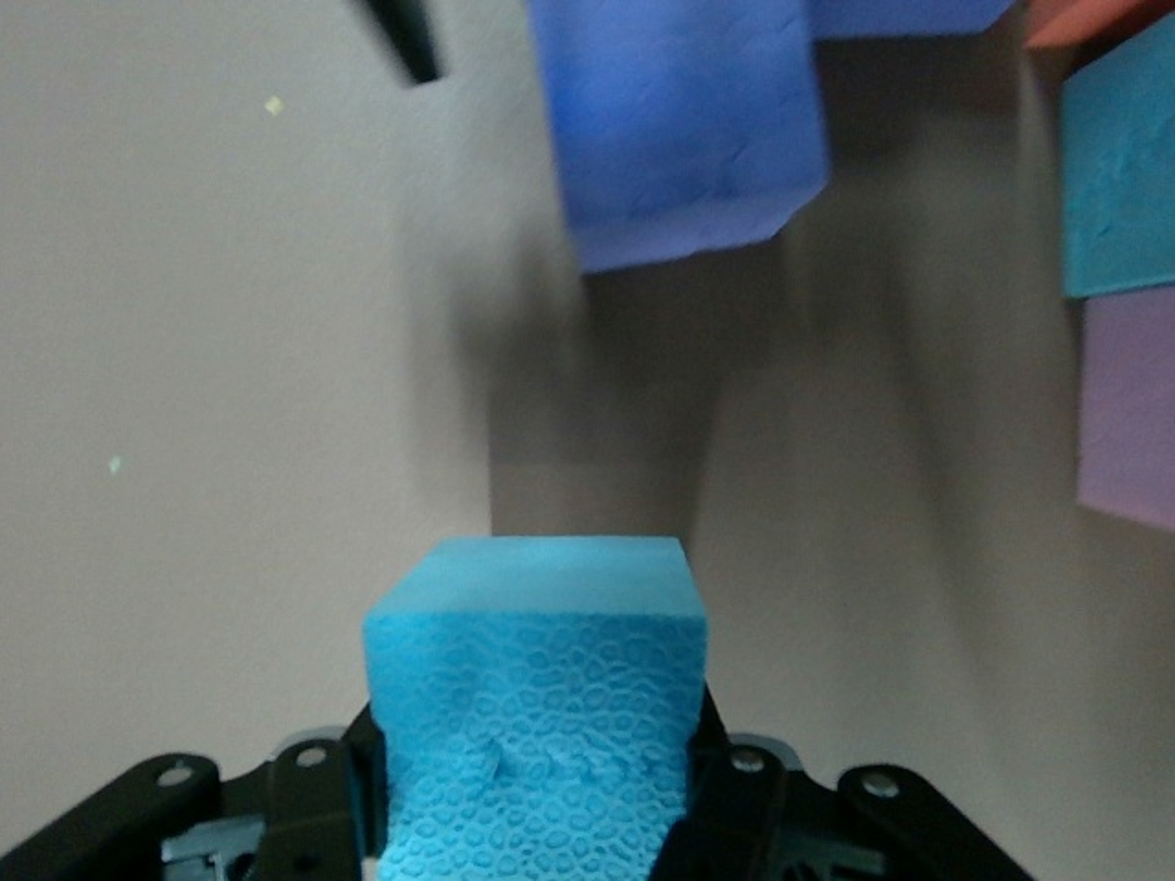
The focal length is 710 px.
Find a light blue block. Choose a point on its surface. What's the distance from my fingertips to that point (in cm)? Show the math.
Where the fingertips would meet: pixel (548, 717), depth ≈ 16.4 cm
Light blue block: pixel (537, 665), depth ≈ 11.8 cm
Ahead = object depth - fingertip depth = 11.8 - 16.4 = -4.6 cm
Right of the fingertips ≈ 0.1 cm
Down from the fingertips ≈ -2.6 cm
Total distance = √(ahead² + right² + down²) = √((-4.6)² + 0.1² + (-2.6)²) = 5.3 cm
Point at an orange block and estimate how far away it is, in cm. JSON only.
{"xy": [1084, 28], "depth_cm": 19.3}
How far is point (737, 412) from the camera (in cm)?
21.5
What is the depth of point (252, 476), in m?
0.221
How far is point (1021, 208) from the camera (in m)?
0.206
